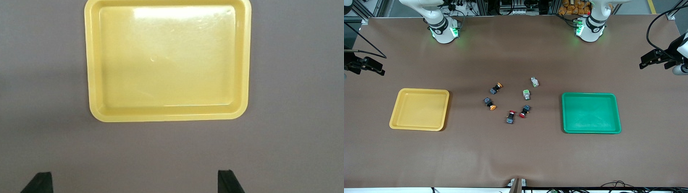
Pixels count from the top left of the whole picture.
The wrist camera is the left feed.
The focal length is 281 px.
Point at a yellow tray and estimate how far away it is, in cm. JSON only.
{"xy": [93, 58], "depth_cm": 57.0}
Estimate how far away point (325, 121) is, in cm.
62.5
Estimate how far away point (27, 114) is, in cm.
61.2
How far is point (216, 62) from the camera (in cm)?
59.9
